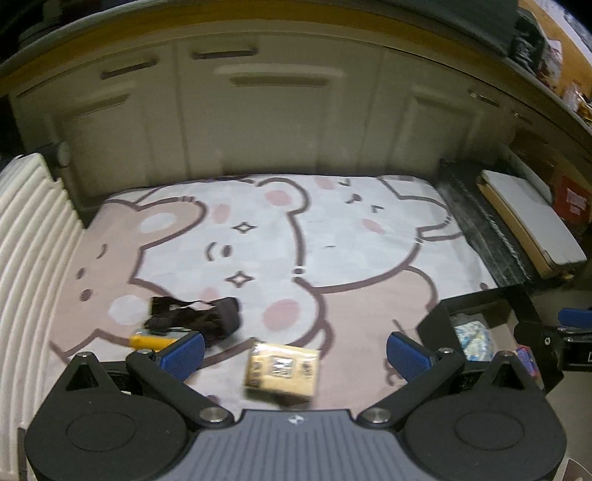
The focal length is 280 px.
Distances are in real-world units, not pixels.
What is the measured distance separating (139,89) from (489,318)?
0.64 meters

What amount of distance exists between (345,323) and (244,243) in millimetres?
177

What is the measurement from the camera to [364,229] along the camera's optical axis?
45.6 centimetres

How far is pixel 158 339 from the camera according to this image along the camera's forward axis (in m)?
0.25

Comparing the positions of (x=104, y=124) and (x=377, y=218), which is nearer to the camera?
(x=104, y=124)

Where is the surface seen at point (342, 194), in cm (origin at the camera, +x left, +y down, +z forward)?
(-7.5, -11.8, 49.7)

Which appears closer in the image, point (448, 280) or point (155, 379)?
point (155, 379)

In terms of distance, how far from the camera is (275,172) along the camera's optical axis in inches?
19.82

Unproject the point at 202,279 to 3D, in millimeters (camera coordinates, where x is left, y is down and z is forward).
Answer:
(126, 27, 337)

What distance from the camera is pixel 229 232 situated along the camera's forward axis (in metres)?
0.39

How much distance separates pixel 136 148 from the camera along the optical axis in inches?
14.22

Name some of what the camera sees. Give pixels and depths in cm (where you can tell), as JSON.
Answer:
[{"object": "ribbed white panel", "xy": [29, 240]}, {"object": "tan packet", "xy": [283, 369], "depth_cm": 27.0}, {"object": "colourful pack", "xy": [525, 361]}]

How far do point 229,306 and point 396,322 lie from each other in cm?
21.9

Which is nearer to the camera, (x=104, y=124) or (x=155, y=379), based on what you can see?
(x=155, y=379)

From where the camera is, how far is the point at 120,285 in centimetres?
30.8

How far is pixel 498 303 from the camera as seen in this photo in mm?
377

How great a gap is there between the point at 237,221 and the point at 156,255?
132 mm

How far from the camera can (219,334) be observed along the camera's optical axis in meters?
0.28
